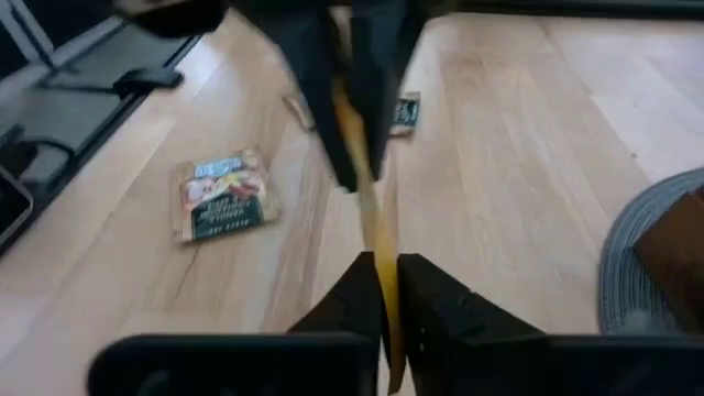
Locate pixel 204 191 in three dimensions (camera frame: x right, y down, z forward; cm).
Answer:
(-10.0, -0.5, 23.7)

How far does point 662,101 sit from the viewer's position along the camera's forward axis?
1.106 feet

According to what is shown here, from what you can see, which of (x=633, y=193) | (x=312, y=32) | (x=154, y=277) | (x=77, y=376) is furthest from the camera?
(x=633, y=193)

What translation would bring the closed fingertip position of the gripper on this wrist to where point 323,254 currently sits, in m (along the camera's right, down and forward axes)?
(-0.028, 0.014, 0.102)

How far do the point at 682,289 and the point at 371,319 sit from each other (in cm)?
20.7

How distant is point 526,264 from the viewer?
20.9 centimetres

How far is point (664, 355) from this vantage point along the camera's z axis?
1.39 inches

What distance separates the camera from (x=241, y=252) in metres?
0.211

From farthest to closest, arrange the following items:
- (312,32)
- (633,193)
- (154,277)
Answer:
1. (633,193)
2. (154,277)
3. (312,32)

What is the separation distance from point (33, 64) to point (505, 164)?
98.69 inches

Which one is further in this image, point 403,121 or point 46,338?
point 403,121

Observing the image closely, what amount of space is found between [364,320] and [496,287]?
15.7 centimetres

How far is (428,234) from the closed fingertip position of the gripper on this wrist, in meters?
0.119

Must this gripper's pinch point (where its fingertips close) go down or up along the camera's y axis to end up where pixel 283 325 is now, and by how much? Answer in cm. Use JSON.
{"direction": "down", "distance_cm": 4.6}

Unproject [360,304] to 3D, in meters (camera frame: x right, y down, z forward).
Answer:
(0.001, 0.021, 0.070)

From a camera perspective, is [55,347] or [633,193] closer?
[55,347]

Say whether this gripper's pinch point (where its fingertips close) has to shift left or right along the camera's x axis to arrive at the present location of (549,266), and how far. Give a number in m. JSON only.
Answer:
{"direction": "right", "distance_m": 0.104}

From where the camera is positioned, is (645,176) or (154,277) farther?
(645,176)

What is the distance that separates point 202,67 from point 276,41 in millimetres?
306

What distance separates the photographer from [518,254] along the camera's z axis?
21.3 cm

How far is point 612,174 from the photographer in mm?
264

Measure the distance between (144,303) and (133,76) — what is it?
0.247 metres

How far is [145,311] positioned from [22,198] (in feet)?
0.369

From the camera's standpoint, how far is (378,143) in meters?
0.107

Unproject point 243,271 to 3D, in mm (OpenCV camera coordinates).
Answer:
(-63, 41, 202)

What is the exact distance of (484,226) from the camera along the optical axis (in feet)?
0.748

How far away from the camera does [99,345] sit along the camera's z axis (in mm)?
171
